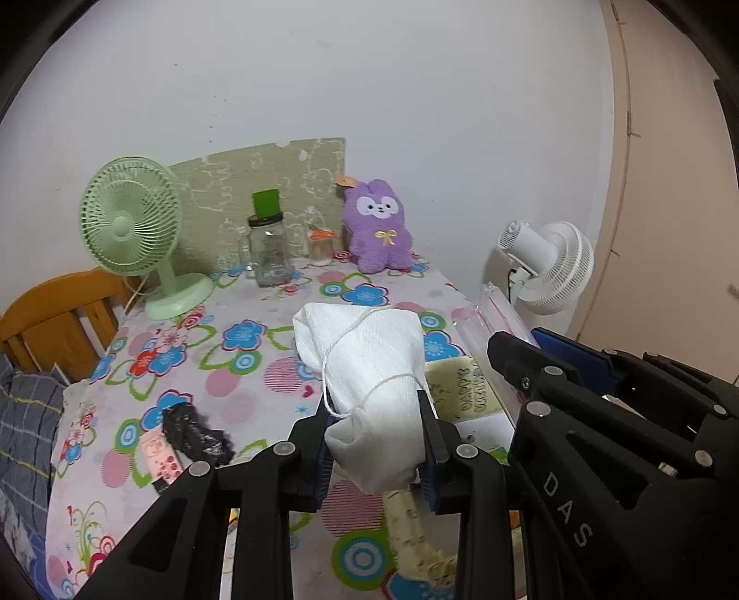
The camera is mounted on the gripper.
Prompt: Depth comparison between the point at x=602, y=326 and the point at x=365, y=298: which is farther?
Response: Probably the point at x=602, y=326.

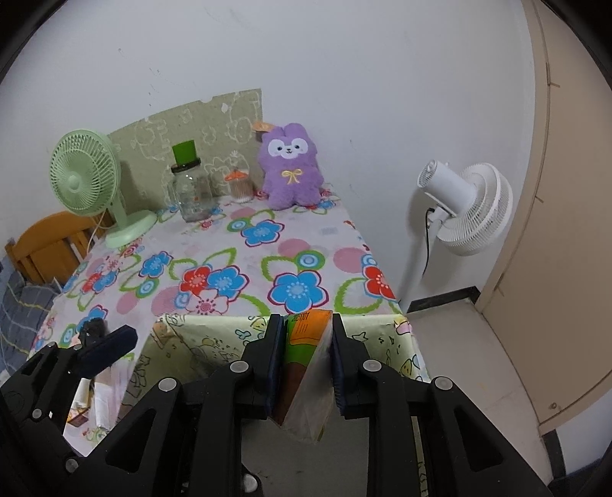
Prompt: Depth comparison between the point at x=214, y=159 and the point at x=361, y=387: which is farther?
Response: Probably the point at x=214, y=159.

